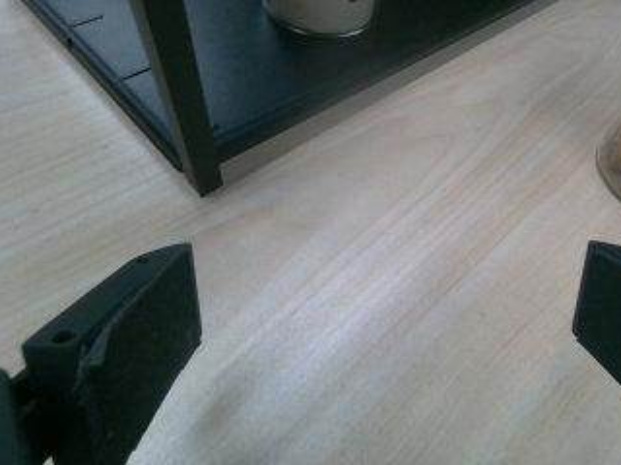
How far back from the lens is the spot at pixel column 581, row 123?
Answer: 19.3 centimeters
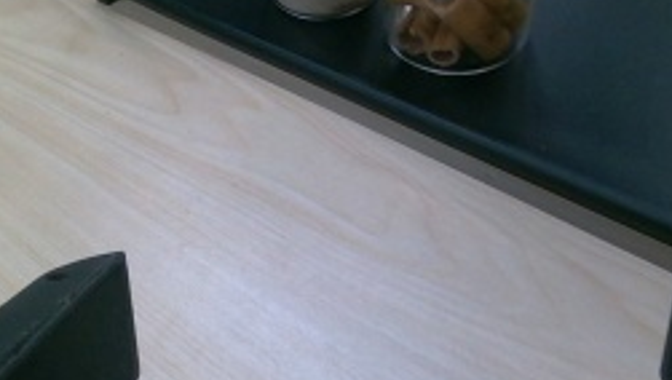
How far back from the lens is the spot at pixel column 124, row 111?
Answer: 26.9 centimeters
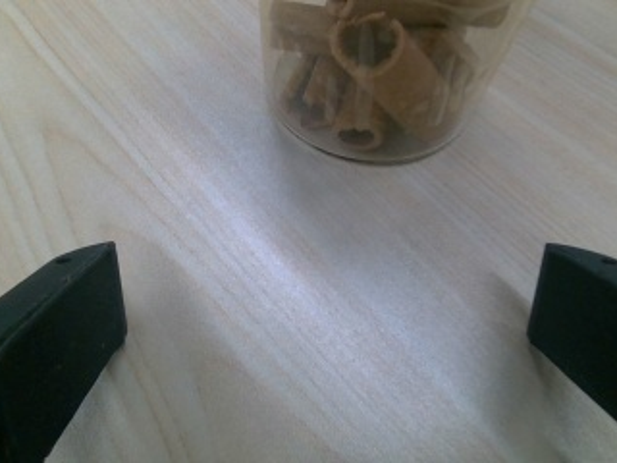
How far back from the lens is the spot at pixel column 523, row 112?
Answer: 13.0 centimeters
